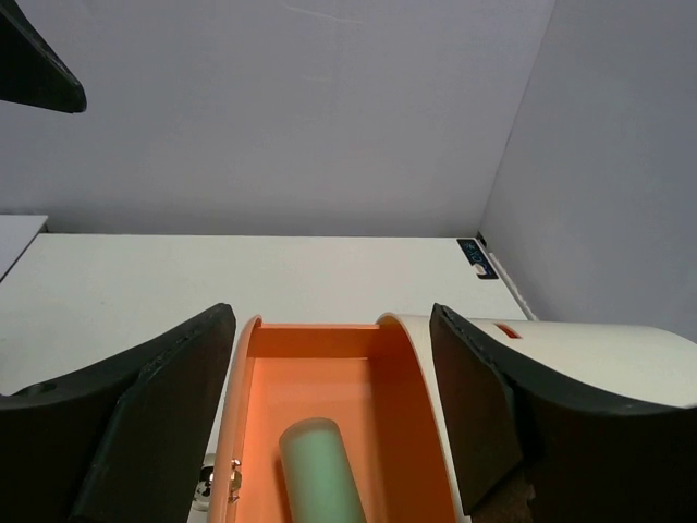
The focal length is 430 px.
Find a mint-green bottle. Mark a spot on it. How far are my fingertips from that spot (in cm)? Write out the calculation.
Where the fingertips would meet: at (330, 315), depth ≈ 14.9 cm
Mint-green bottle: at (320, 475), depth ≈ 20.7 cm
Ahead = object depth − fingertip depth = 20.7 − 14.9 = 5.8 cm
Right of the fingertips ≈ -0.7 cm
Down from the fingertips ≈ 8.5 cm
Straight-line distance = √(ahead² + right² + down²) = √(5.8² + (-0.7)² + 8.5²) = 10.3 cm
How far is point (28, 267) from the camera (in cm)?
56.9
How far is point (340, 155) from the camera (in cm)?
67.1
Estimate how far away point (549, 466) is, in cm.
6.5
